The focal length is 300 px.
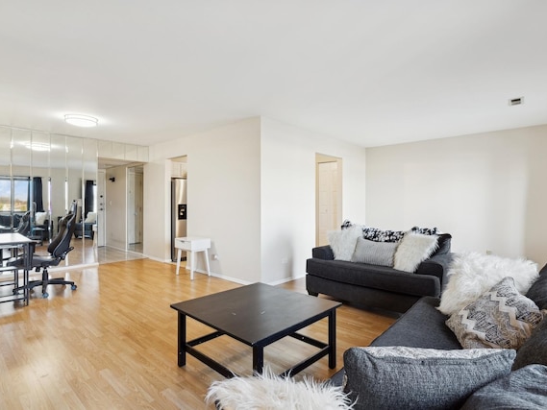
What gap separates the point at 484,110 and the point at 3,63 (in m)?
5.69

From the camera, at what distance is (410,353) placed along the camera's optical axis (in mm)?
856

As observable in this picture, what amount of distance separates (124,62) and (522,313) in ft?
11.4

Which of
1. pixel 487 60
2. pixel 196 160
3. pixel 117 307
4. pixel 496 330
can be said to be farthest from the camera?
pixel 196 160

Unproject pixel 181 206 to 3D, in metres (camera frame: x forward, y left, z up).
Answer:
(6.25, 1.91, -0.04)

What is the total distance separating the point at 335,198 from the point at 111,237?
623 cm

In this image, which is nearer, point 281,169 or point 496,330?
point 496,330

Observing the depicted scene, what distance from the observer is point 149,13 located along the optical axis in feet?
6.88

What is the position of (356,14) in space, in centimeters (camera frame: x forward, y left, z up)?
(211, -58, 133)

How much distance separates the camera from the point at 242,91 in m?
3.51

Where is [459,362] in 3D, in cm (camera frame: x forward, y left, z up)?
(81, -50, -42)

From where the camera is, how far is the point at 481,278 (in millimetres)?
1958

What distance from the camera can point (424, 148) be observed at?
624 cm

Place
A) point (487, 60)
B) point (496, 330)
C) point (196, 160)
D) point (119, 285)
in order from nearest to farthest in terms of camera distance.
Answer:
point (496, 330) < point (487, 60) < point (119, 285) < point (196, 160)

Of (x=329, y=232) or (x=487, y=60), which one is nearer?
(x=487, y=60)

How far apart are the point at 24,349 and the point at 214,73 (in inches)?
117

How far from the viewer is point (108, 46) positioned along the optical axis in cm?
253

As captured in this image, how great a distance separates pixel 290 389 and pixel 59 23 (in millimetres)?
2810

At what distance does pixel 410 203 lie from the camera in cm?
642

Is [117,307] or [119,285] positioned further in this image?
[119,285]

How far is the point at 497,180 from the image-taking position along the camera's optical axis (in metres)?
5.37

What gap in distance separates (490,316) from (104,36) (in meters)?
3.21

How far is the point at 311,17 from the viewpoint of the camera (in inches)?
84.4
